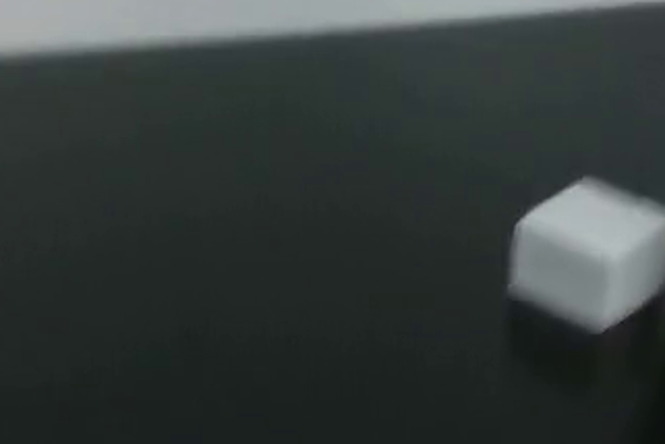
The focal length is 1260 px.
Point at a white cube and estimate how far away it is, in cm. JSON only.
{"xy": [595, 247], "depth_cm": 37.5}
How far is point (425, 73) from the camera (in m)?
0.57
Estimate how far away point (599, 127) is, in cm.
51.9
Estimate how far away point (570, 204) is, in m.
0.40
